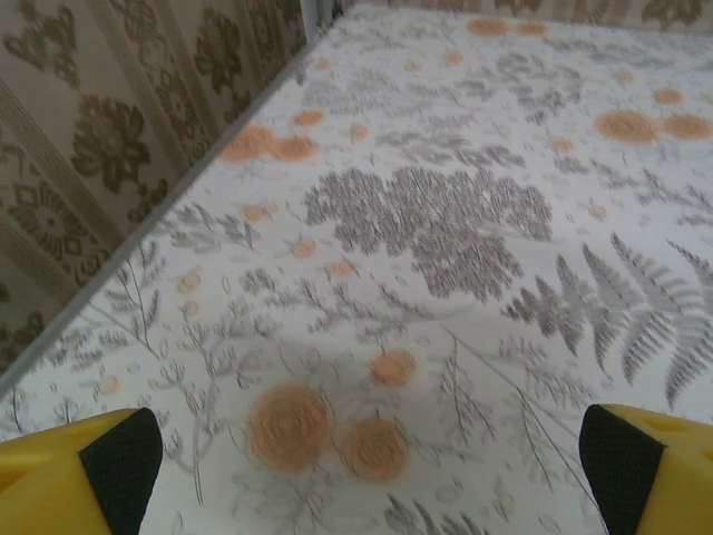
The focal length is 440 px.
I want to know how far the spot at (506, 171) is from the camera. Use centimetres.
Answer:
Depth: 29.1cm.
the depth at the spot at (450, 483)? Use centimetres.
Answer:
Depth: 18.0cm.
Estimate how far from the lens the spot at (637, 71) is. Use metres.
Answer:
Somewhere near 0.352m.
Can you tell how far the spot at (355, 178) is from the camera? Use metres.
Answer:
The camera is 0.298m from the spot at (355, 178).
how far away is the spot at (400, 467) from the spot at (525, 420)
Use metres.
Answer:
approx 0.060m
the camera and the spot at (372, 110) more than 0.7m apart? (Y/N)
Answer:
N
